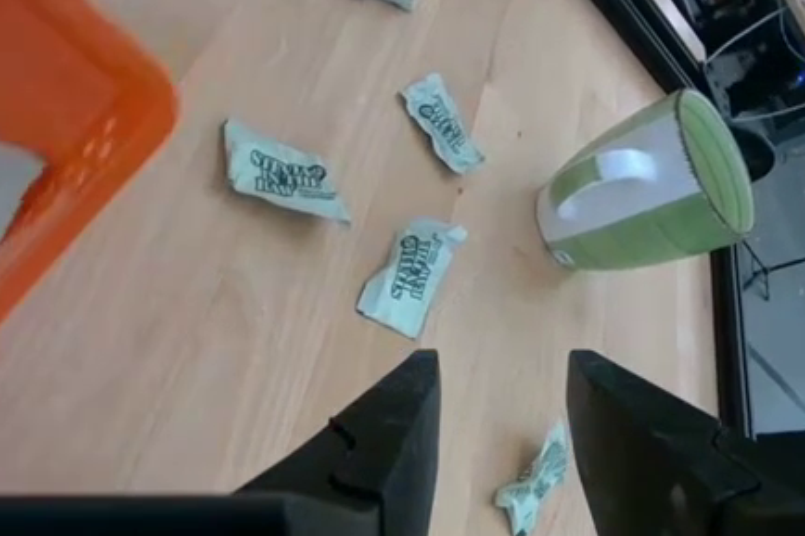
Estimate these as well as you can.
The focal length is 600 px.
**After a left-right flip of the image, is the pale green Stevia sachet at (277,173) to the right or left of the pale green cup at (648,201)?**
Right

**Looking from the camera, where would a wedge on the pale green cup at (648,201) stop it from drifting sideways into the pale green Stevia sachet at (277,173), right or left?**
Left

